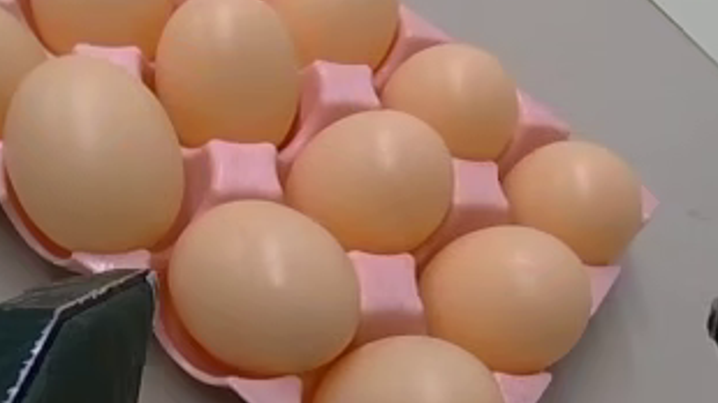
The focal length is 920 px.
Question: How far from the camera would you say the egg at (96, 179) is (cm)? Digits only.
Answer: 20.2

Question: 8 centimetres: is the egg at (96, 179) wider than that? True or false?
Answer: False.

